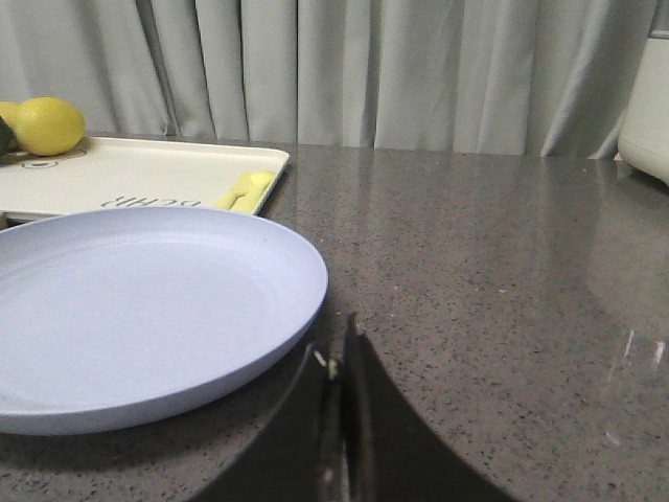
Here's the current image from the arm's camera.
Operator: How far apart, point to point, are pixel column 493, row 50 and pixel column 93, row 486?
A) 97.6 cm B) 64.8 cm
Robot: B)
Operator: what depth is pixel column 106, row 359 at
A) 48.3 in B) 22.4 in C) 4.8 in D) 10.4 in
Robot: D)
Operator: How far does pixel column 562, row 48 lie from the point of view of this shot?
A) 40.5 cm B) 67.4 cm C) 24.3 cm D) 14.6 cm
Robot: B)
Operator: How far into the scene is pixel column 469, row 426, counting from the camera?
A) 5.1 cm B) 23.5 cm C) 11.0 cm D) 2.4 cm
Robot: B)
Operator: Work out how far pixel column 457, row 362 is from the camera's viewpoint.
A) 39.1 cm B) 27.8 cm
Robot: B)
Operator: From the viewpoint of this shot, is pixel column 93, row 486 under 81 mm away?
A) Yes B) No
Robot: B)
